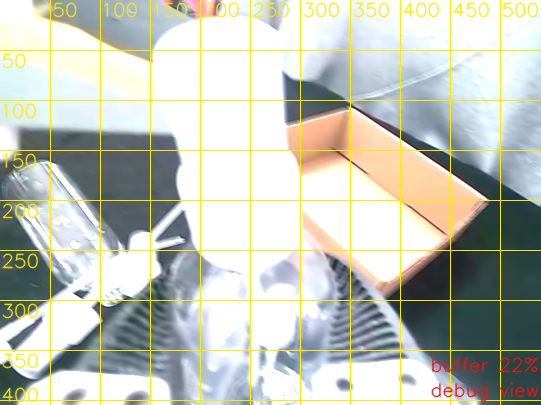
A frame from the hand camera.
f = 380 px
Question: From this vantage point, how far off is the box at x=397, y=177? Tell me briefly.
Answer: Around 14.0in.

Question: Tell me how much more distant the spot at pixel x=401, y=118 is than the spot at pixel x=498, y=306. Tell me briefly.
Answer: 6.4in farther.

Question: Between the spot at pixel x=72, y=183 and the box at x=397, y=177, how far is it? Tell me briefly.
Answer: approx 10.7in

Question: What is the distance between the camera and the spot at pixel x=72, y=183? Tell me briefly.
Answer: 10.5in or so.

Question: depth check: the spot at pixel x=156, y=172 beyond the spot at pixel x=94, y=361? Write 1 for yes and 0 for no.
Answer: 1

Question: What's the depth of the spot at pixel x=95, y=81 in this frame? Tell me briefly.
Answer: Around 5.4in.

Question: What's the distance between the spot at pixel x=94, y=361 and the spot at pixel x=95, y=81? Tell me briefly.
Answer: Estimated: 3.8in.

